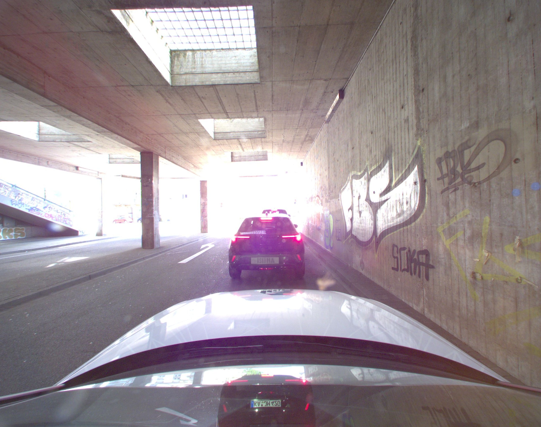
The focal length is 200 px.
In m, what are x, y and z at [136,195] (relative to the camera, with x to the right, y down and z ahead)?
(-32.75, -4.02, 48.10)

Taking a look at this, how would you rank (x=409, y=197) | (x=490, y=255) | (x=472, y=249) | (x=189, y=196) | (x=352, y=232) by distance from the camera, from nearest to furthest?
1. (x=490, y=255)
2. (x=472, y=249)
3. (x=409, y=197)
4. (x=352, y=232)
5. (x=189, y=196)

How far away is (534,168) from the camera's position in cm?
160

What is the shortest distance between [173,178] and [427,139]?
61.1 ft

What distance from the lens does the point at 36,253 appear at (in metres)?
9.03

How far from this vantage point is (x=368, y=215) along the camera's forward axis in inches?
171

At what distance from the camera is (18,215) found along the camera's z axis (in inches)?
498

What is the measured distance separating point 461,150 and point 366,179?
2.21 m

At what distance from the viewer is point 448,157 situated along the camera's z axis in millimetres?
2361

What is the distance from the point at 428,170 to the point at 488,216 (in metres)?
0.93

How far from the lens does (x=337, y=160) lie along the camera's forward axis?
6356 millimetres

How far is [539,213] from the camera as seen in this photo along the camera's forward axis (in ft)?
5.14

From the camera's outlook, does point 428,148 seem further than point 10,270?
No

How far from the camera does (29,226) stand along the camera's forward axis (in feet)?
45.5

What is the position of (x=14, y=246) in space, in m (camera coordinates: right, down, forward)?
(-13.80, 1.81, 10.73)

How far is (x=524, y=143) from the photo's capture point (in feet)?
5.43

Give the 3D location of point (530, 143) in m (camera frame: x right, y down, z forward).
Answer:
(2.05, -0.54, 1.62)

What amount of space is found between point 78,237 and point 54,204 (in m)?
3.57

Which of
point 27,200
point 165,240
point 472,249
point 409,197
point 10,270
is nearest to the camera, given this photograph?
point 472,249

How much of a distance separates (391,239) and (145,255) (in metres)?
7.59

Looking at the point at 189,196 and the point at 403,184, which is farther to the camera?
the point at 189,196

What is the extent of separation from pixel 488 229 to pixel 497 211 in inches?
7.5

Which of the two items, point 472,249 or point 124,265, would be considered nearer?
point 472,249
